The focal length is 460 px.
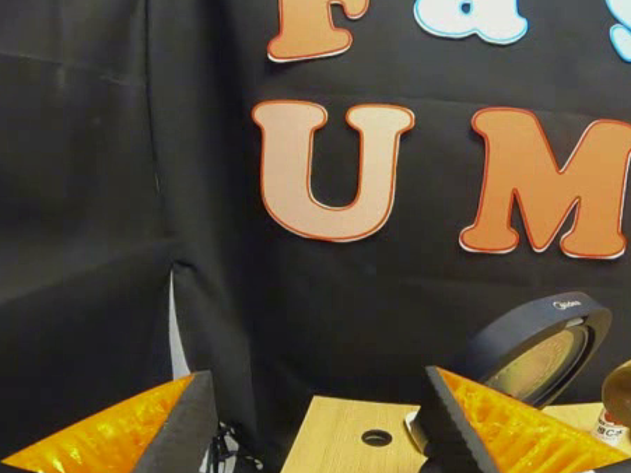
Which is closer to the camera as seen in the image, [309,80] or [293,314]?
[309,80]

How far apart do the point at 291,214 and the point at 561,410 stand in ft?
2.509

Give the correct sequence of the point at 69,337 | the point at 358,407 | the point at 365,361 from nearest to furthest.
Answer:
the point at 69,337 < the point at 358,407 < the point at 365,361

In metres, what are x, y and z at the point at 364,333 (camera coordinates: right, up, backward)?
(0.106, -0.241, -0.945)

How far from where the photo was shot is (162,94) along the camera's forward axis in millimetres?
889

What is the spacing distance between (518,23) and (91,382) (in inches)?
43.78

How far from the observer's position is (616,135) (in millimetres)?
716

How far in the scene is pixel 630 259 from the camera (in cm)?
76.4

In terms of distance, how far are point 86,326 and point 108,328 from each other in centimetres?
7.0

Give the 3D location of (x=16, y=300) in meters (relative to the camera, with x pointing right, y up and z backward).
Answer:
(-0.417, -0.113, -0.522)

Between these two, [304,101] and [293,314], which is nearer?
[304,101]

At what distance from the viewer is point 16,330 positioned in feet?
1.695

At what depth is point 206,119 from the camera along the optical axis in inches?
36.21

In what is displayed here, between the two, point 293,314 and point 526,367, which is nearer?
point 526,367

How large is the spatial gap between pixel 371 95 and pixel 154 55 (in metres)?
0.492

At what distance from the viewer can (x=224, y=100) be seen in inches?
36.05

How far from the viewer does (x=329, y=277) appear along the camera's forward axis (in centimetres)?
93.4

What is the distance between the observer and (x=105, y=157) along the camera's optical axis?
0.751m

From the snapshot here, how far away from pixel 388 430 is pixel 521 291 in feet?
1.325

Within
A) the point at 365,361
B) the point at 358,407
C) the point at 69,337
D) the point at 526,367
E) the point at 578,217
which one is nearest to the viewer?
the point at 526,367

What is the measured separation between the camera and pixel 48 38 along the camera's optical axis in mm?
559

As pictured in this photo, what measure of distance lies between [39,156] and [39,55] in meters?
0.184

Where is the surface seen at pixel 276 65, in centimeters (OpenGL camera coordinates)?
(-8.0, 39.4, -84.3)
